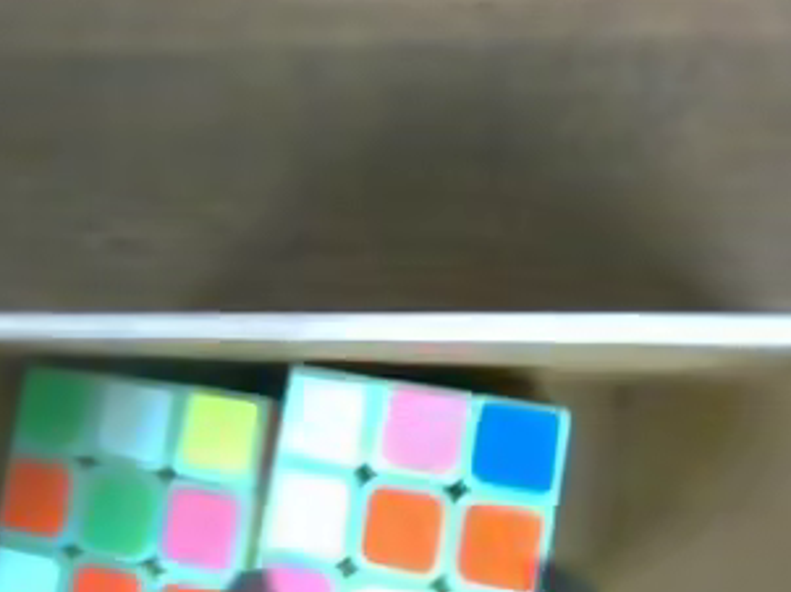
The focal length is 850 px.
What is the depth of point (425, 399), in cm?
16.8
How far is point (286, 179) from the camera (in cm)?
24.2
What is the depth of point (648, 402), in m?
0.21
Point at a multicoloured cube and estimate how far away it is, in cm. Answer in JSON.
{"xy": [407, 525], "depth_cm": 16.5}
